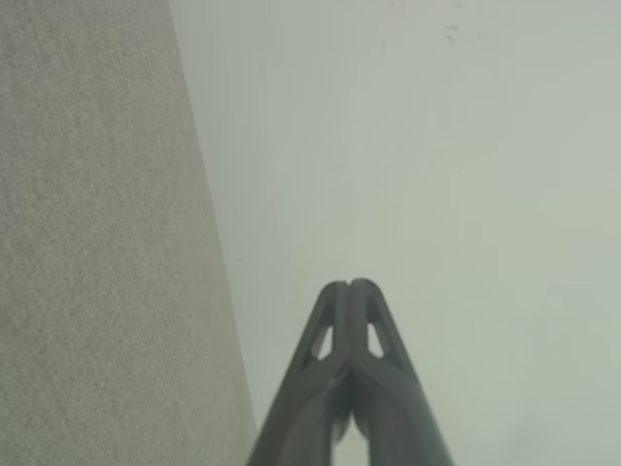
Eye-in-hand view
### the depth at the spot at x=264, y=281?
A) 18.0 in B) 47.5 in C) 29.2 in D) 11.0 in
C

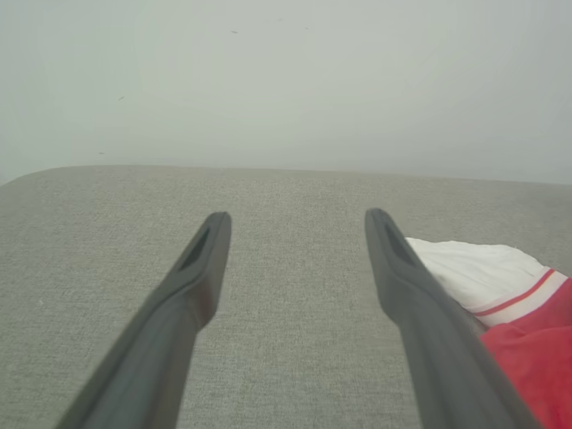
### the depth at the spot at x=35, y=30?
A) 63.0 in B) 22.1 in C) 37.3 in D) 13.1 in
B

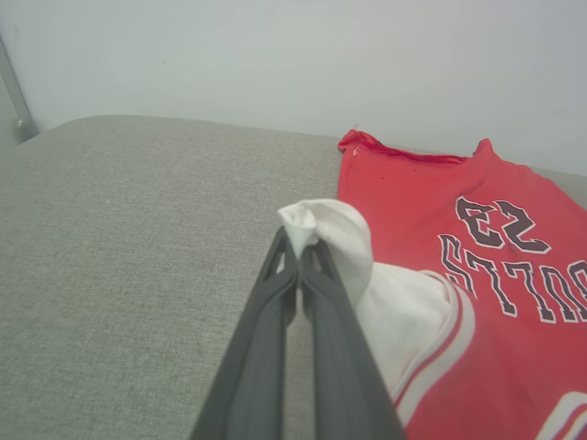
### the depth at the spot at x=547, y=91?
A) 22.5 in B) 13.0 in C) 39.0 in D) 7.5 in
A

